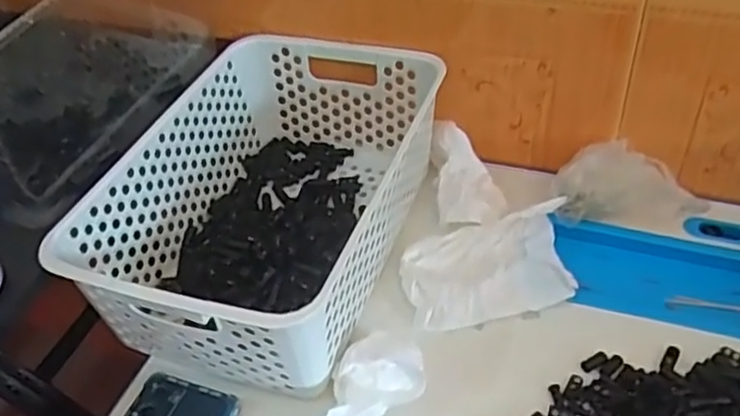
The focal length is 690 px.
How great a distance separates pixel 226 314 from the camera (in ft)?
1.394

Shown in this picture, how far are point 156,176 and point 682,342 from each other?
0.431 m

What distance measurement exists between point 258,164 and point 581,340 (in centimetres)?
35.8

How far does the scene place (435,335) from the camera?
0.520m

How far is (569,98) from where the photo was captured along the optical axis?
0.608 m

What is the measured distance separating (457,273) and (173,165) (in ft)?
0.853

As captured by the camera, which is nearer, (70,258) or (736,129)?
(70,258)

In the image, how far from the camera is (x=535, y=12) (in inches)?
22.27

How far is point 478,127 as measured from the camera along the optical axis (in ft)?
2.178

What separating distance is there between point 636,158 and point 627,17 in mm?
118

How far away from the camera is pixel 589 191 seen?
579mm

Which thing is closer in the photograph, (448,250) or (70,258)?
(70,258)

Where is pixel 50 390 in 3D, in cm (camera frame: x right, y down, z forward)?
(-28.1, 16.1, 60.4)

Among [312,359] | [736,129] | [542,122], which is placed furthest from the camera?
[542,122]

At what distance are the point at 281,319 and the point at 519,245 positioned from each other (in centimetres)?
24.6

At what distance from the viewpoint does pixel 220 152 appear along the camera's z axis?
0.660 meters

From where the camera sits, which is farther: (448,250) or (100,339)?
(100,339)

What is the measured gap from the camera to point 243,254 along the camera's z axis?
56.8 centimetres

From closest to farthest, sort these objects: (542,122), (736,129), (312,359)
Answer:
(312,359) < (736,129) < (542,122)

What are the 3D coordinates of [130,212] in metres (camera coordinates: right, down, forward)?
(-0.192, 0.004, 0.549)

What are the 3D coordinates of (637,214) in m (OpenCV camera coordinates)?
(0.226, 0.006, 0.579)

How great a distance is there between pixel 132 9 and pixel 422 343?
18.36 inches

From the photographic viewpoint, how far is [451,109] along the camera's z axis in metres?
0.658
